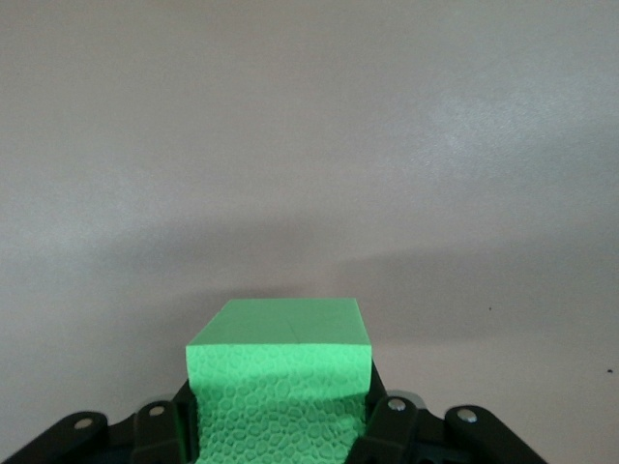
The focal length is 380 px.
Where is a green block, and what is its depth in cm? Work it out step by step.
Position in the image: (280, 367)
Endpoints: (190, 381), (368, 381)
Size in the image = 368 − 190 = 178 px
Real size ≈ 5.9 cm
Depth = focal length × real size ÷ size in the image = 380 × 5.9 ÷ 178 = 12.6 cm
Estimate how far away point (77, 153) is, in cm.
26.1
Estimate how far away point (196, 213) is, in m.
0.26
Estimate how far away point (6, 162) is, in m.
0.27
